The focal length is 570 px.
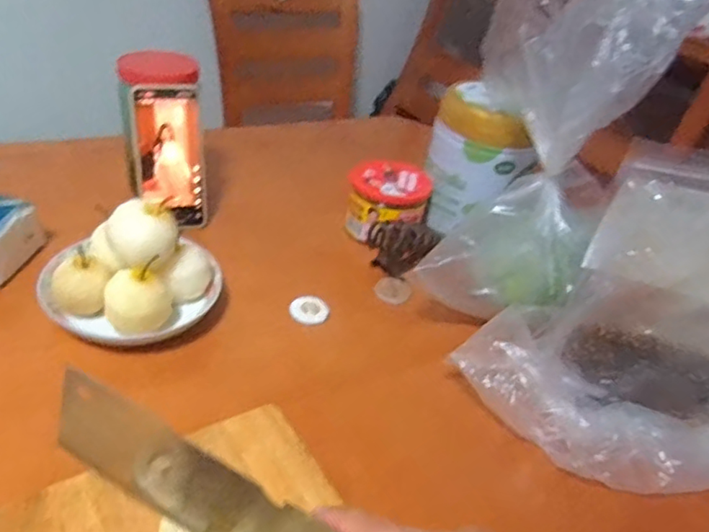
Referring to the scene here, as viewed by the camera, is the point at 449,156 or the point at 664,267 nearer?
the point at 664,267

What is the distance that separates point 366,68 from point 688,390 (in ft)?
4.987

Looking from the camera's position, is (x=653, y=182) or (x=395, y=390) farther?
(x=395, y=390)

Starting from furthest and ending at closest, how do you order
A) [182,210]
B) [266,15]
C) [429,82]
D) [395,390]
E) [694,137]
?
[429,82] → [266,15] → [694,137] → [182,210] → [395,390]

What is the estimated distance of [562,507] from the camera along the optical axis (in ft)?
1.555

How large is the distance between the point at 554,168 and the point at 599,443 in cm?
25.2

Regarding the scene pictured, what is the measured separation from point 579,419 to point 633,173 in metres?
0.209

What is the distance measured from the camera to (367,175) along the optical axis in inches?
28.40

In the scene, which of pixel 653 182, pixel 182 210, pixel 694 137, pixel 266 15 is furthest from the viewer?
pixel 266 15

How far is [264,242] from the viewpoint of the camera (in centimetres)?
71.1

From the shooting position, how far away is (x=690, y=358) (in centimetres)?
49.3

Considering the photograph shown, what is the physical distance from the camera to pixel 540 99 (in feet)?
1.832

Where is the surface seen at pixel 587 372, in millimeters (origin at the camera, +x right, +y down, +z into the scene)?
(210, 98, 527)

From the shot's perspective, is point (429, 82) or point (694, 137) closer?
point (694, 137)

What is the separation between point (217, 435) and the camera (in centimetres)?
43.0

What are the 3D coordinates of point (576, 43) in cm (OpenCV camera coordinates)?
(19.1, -19.2, 52.9)

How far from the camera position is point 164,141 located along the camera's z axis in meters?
0.644

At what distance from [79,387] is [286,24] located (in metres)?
1.323

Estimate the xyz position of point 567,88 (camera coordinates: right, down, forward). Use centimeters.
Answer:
(18.7, -15.6, 53.5)

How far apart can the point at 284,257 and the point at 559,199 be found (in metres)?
0.307

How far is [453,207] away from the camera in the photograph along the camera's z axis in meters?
0.731

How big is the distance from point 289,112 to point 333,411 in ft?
3.848

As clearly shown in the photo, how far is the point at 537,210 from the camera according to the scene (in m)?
0.575
